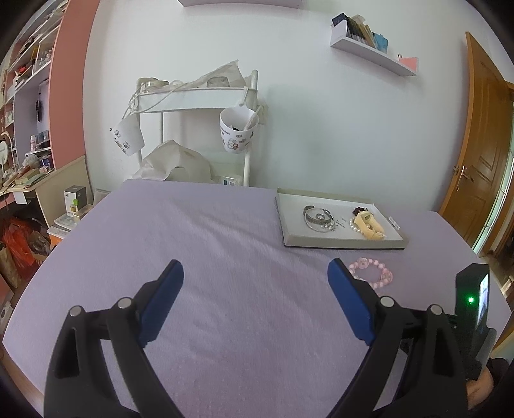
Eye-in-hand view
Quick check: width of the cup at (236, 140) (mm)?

~89 mm

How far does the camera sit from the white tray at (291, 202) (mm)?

~473 mm

